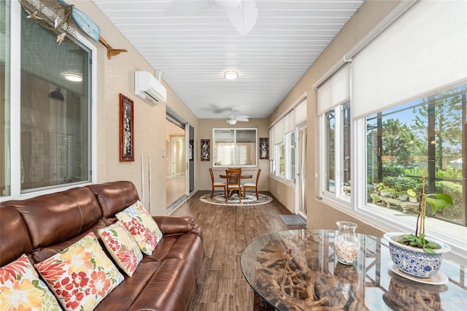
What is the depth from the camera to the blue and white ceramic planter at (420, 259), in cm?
94.1
